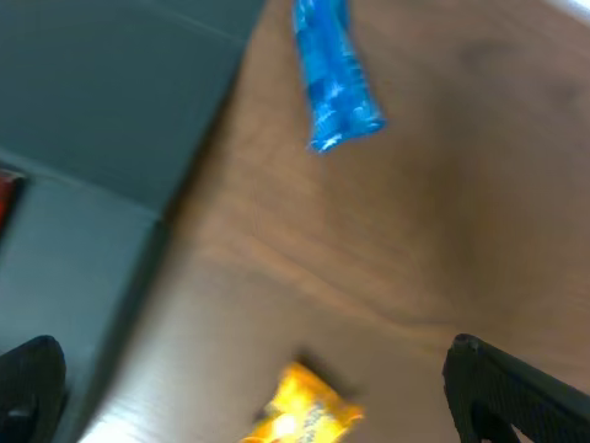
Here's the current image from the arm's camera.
I want to touch the blue snack packet seen at (346,111). How should I move, in my own frame (centimeters)? No need to be exact. Use a full sentence.
In the tool frame, the blue snack packet seen at (346,111) is offset from the fingertips by 7 cm to the right, 2 cm up and 24 cm forward.
